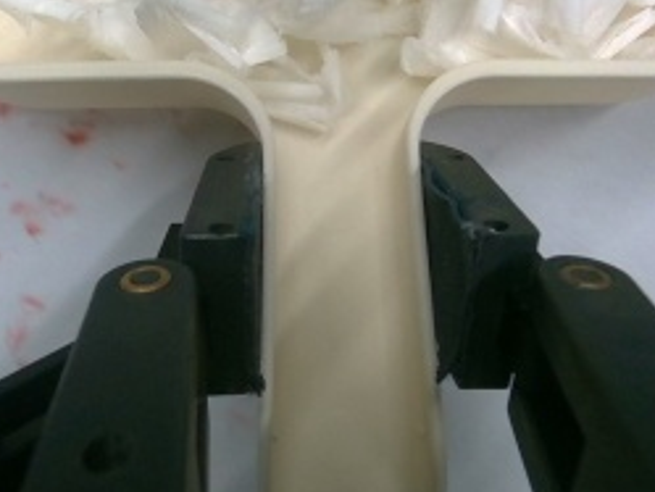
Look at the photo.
(1) camera to the spot at pixel x=469, y=224 distance pls
Solution: About 77 mm
(2) Work out how far the spot at pixel x=230, y=6 is from the camera's viewpoint.
Solution: About 101 mm
(3) quick check: the spot at pixel x=114, y=369 or the spot at pixel x=256, y=114 closer to cam?
Solution: The spot at pixel x=114, y=369
(4) Estimate how far from the lens the spot at pixel x=445, y=303 is.
Solution: About 84 mm
(5) If I'm looking through this camera, how far away is the spot at pixel x=466, y=67?
Solution: About 92 mm
